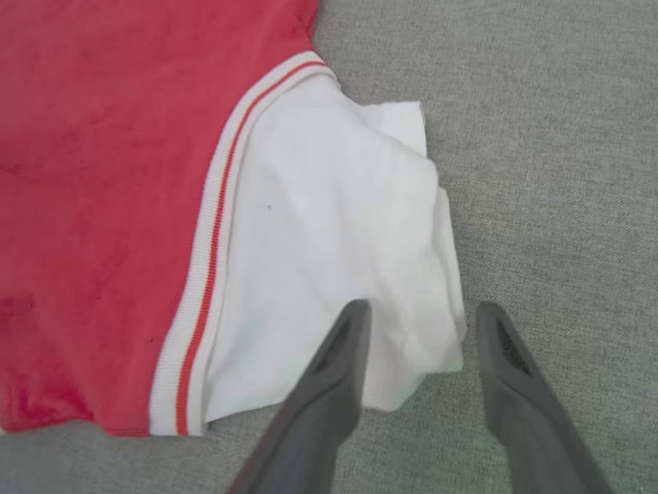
Please report the distance between the lens and pixel (278, 4). Report lengths in mm. Tell me briefly.
=> 215mm.
Determine whether pixel (620, 317) is located at a distance greater than 300mm from the camera. (Y/N)
=> N.
Which lies at the greater depth: pixel (563, 378) or pixel (105, 357)? Tell me briefly.
=> Pixel (105, 357), I'd say.
